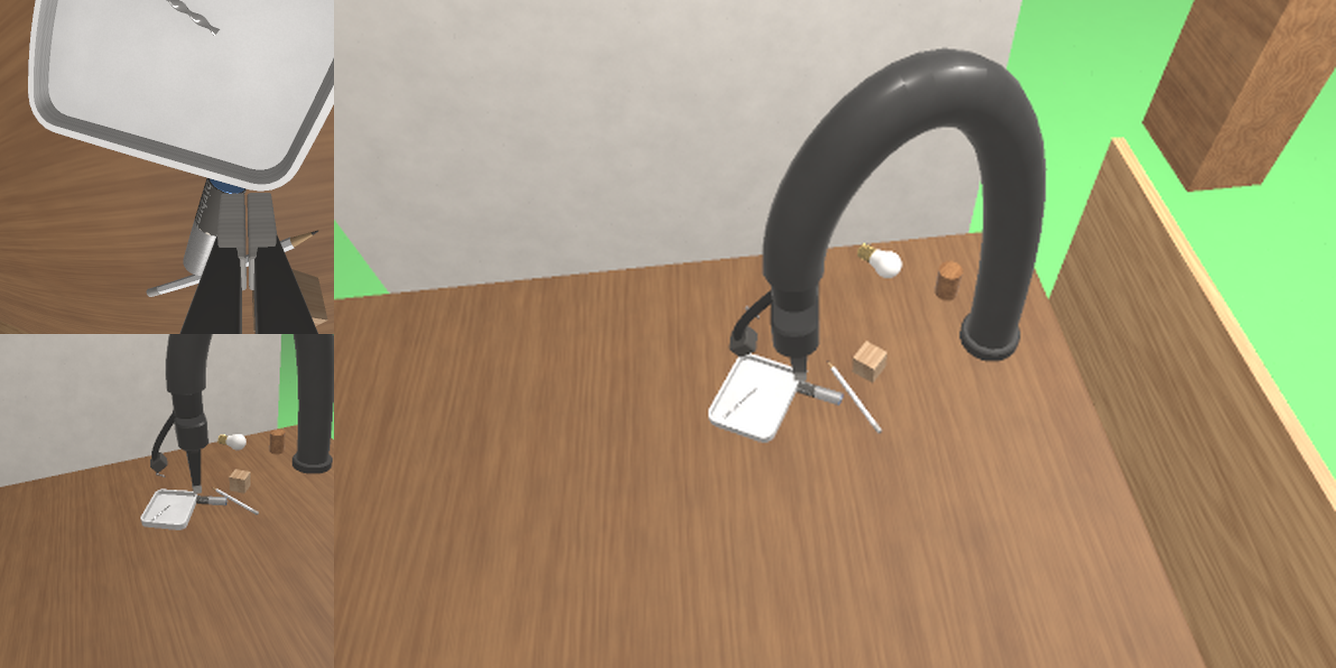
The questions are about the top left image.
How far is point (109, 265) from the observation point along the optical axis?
0.186 m

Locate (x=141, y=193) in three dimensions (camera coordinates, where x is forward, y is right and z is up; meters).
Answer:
(0.134, -0.014, -0.014)

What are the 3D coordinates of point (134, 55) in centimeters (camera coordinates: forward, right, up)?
(9.3, -1.5, 4.4)

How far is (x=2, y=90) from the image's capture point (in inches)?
4.79

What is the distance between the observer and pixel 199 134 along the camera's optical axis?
10.4 centimetres

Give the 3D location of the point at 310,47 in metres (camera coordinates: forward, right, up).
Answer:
(0.073, 0.050, 0.045)

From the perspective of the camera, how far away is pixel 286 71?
81 mm

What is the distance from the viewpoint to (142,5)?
8.2 centimetres

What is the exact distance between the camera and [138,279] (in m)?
0.188

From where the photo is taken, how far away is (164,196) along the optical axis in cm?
13.2

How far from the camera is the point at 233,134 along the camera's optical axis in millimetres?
100

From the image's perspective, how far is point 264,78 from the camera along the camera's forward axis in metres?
0.085
